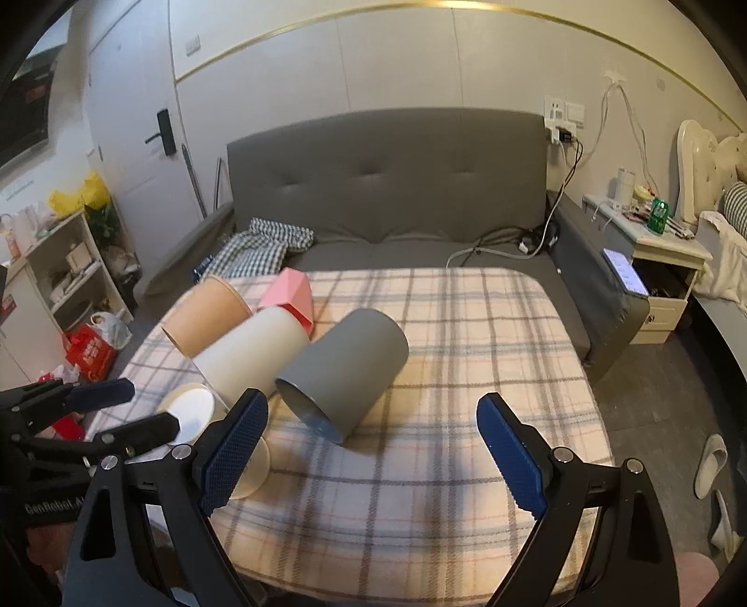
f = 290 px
> Let me know whether the grey cup @ (333,382) exceeds 0.12 metres in width.
No
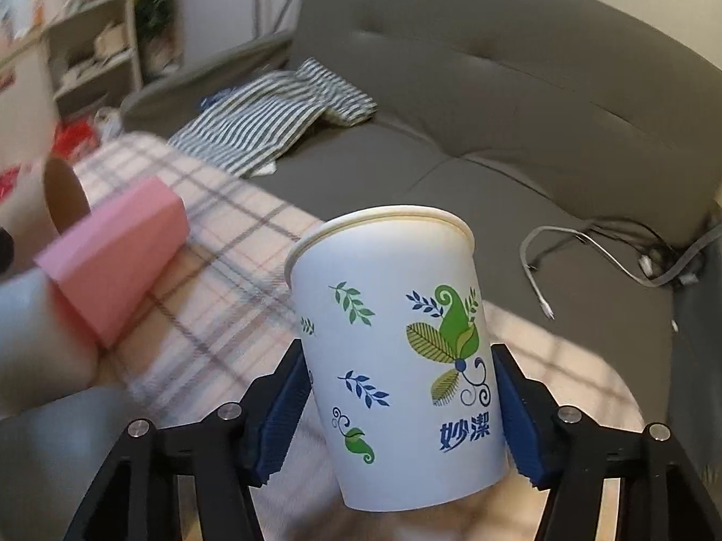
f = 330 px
> Let me know whether the white cup @ (395,340) exceeds 0.04 metres in width.
Yes
